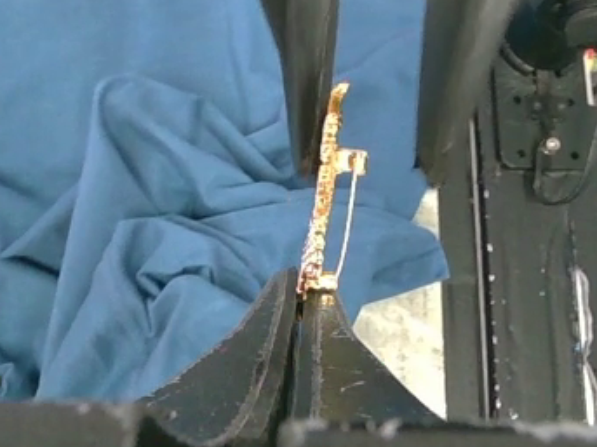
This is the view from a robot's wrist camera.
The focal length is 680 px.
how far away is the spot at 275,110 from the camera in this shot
44.5 cm.
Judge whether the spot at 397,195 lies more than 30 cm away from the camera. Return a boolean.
True
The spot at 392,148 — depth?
46.2 cm.
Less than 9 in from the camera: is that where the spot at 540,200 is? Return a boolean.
False
